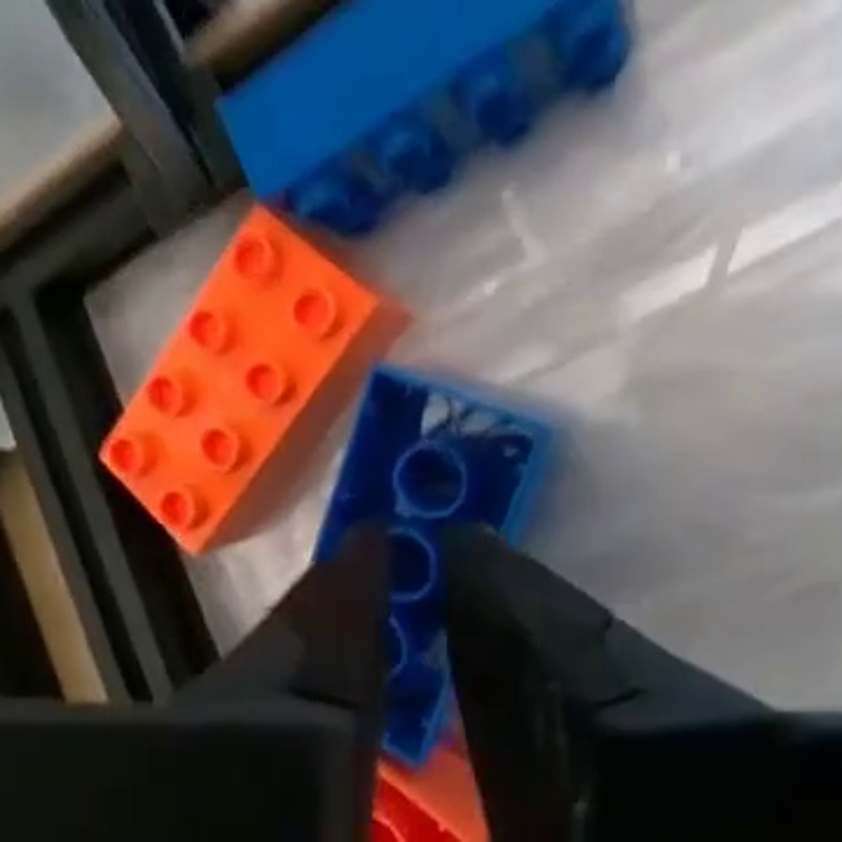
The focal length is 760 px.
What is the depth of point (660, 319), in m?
0.135
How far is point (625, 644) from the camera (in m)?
0.069
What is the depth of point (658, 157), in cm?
13.4
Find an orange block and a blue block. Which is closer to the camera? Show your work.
Orange block: pixel (286, 330), depth ≈ 14.1 cm
Blue block: pixel (412, 80), depth ≈ 11.5 cm
Depths: 11.5 < 14.1
Closer: blue block
